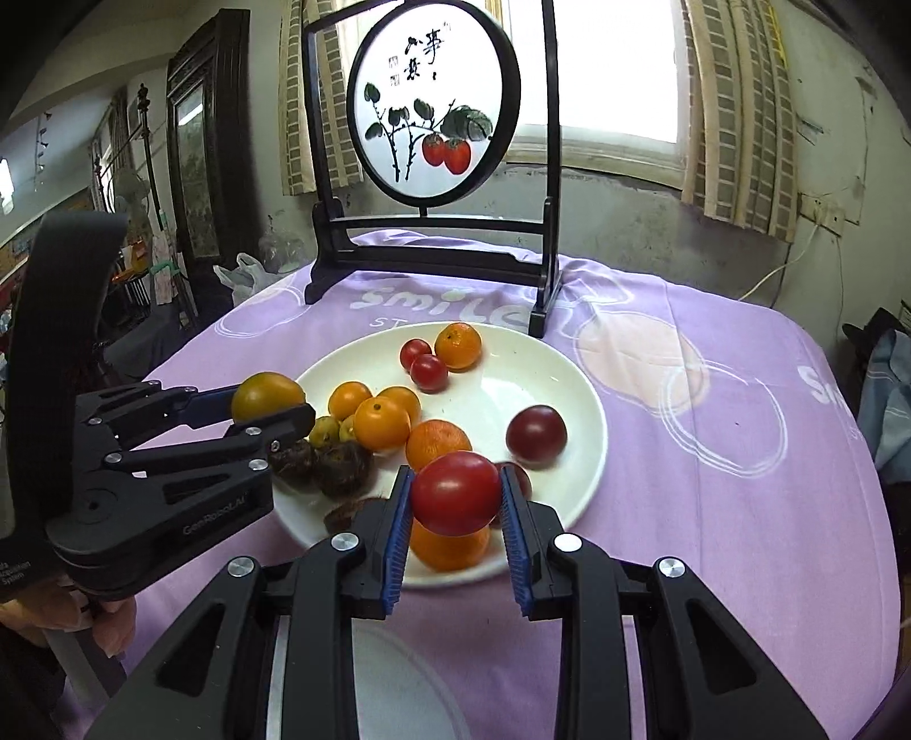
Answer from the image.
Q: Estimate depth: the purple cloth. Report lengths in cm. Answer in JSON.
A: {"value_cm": 21.2}
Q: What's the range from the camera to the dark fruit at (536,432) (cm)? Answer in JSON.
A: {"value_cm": 22.2}
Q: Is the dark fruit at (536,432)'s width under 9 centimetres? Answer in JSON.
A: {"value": true}
